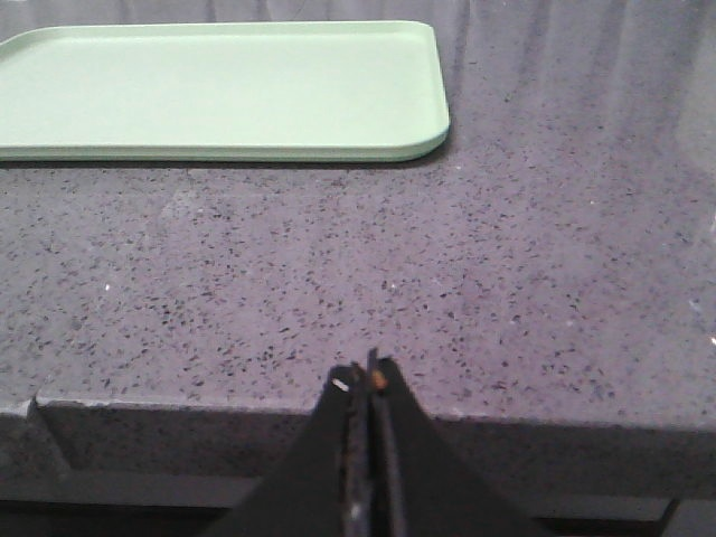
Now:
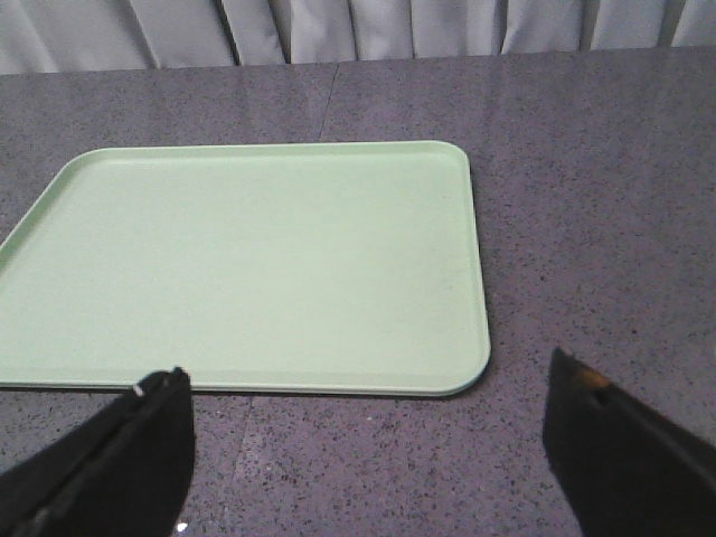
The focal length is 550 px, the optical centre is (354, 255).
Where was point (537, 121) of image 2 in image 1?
[503, 22]
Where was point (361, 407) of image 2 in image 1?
[309, 174]
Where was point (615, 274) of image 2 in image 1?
[580, 97]
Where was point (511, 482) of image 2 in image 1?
[469, 214]
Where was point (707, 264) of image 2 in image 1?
[672, 91]
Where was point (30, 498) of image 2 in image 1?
on the gripper
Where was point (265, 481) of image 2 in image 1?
[195, 218]
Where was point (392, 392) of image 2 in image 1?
[343, 156]
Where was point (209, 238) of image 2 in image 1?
[160, 77]
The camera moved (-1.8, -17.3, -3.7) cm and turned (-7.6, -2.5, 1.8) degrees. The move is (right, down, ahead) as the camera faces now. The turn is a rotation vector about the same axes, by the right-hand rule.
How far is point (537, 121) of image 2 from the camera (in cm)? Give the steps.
Same point in image 1: (503, 22)
Lens distortion: small
Without the rotation = (503, 22) rotated by (7.6, 2.5, -1.8) degrees = (531, -79)
Shift in y = -79 − 121 = -200 px
Pixels from centre = -79 − 255 = -334 px
Depth = (focal length × move down − pixels from centre × move ahead) ÷ shift = (550 × (-17.3) − (-334) × (-3.7)) ÷ (-200) = (-9515 − 1235.8) ÷ (-200) = -10750.8 ÷ (-200) = 53.8 cm
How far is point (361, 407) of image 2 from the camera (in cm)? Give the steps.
Same point in image 1: (309, 174)
Lens distortion: small
Without the rotation = (309, 174) rotated by (7.6, 2.5, -1.8) degrees = (328, 99)
Shift in y = 99 − 407 = -308 px
Pixels from centre = 99 − 255 = -156 px
Depth = (focal length × move down − pixels from centre × move ahead) ÷ shift = (550 × (-17.3) − (-156) × (-3.7)) ÷ (-308) = (-9515 − 577.2) ÷ (-308) = -10092.2 ÷ (-308) = 32.8 cm
